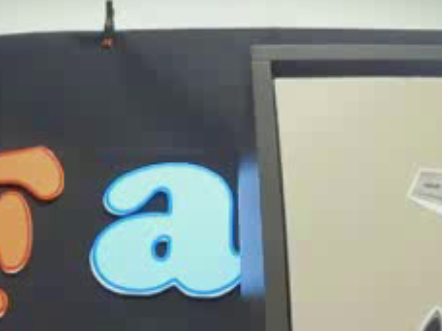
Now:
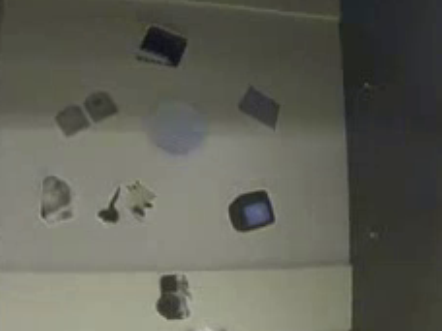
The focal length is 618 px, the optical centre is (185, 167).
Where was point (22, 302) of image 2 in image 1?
out of view
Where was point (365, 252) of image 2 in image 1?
out of view
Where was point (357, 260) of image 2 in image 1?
out of view
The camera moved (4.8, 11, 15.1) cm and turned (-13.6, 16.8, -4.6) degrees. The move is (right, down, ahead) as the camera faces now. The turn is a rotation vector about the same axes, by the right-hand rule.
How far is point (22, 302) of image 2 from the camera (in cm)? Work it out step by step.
Match in image 1: out of view, so can't triangulate
Estimated depth ≈ 50.0 cm
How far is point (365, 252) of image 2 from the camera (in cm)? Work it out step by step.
Match in image 1: out of view, so can't triangulate
Estimated depth ≈ 54.4 cm
